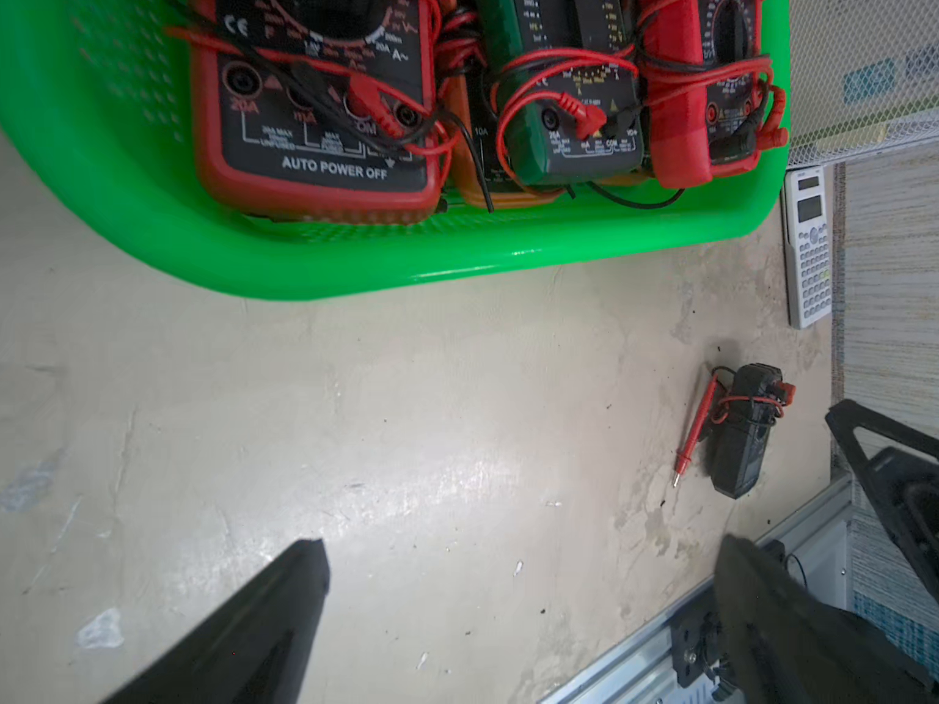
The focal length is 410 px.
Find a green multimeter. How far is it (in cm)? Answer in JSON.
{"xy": [540, 10], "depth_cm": 18.6}
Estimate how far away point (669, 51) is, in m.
0.22
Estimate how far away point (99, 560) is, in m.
0.18
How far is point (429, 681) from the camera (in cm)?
26.9
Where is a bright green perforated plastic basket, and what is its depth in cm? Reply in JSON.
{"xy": [80, 71], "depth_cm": 11.2}
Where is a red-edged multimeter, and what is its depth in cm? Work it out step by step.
Position in the image: (716, 121)
Edge pixels: (647, 81), (771, 69)
Size in pixels = sqrt((771 - 647)^2 + (81 - 69)^2) = 125 px
True size ≈ 7.5 cm
Depth = focal length * true size / size in pixels = 410 * 7.5 / 125 = 24.6 cm
